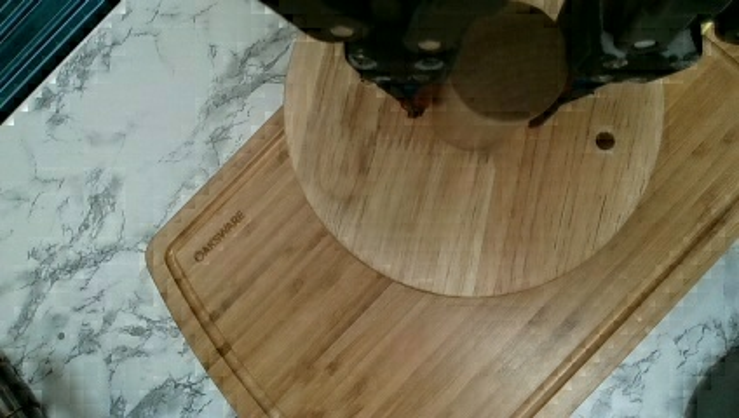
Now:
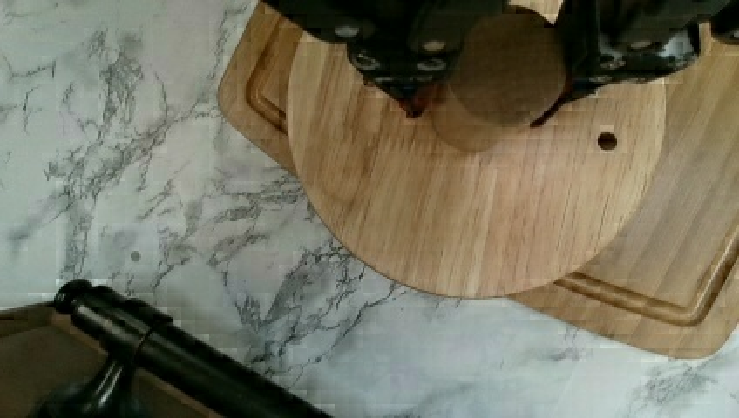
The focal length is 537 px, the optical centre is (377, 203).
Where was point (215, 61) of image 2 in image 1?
[163, 216]
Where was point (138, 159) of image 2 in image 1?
[89, 267]
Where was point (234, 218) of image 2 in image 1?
[133, 333]
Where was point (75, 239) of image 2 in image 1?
[28, 308]
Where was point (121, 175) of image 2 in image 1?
[74, 273]
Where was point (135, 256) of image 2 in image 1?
[60, 336]
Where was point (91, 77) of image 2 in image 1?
[82, 198]
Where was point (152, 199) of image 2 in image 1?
[87, 299]
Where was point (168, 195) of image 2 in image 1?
[98, 300]
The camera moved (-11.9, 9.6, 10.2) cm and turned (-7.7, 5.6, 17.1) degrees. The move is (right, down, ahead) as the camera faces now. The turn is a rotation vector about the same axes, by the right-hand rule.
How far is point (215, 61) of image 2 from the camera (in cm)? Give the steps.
In image 1: (163, 216)
Lens distortion: small
Corrected for the turn = (163, 216) rotated by (7.7, -5.6, -17.1) degrees = (104, 217)
Disparity in y = 217 − 61 = 156 px
Pixels from centre = 217 − 203 = 14 px
Depth = (focal length × move down − pixels from centre × move ahead) ÷ disparity = (537 × 9.6 − 14 × 10.2) ÷ 156 = (5155.2 − 142.8) ÷ 156 = 5012.4 ÷ 156 = 32.1 cm
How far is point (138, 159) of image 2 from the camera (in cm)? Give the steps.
In image 1: (89, 267)
Lens distortion: small
Corrected for the turn = (89, 267) rotated by (7.7, -5.6, -17.1) degrees = (47, 290)
Disparity in y = 290 − 159 = 131 px
Pixels from centre = 290 − 203 = 87 px
Depth = (focal length × move down − pixels from centre × move ahead) ÷ disparity = (537 × 9.6 − 87 × 10.2) ÷ 131 = (5155.2 − 887.4) ÷ 131 = 4267.8 ÷ 131 = 32.6 cm
